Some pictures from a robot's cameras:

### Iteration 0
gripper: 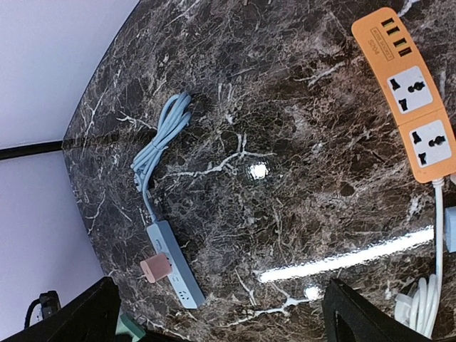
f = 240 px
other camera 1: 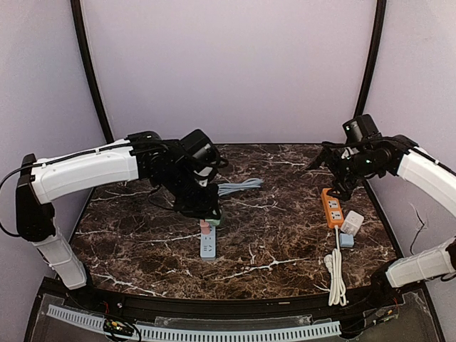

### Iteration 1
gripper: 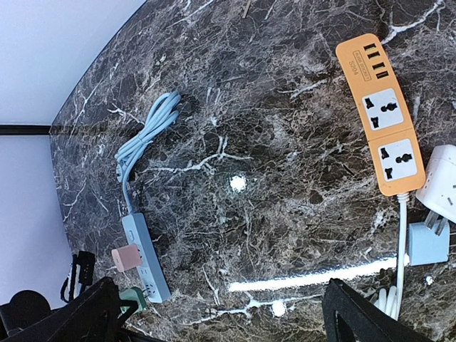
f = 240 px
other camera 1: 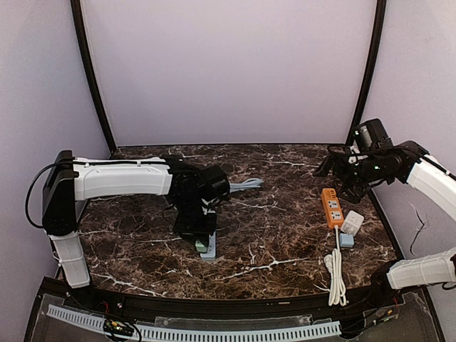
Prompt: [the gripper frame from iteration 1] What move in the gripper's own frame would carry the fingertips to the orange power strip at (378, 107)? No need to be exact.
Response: 15 centimeters right; 6 centimeters up; 14 centimeters forward

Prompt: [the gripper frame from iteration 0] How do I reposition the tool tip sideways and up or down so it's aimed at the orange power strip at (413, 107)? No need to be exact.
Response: 16 centimeters right; 7 centimeters up

